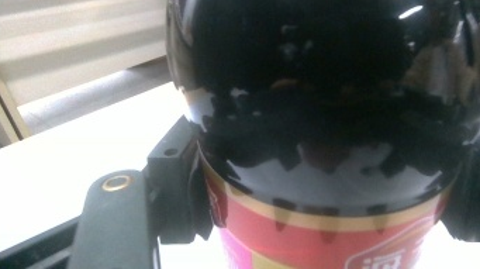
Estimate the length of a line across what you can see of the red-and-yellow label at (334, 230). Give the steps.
True size: about 5.1 cm
Opposite edges: (215, 217), (422, 240)
Size in pixels = sqrt((422 - 215)^2 + (240 - 217)^2) = 208 px
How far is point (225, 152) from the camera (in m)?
0.062
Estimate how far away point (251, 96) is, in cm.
5.2
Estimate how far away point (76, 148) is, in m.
0.320
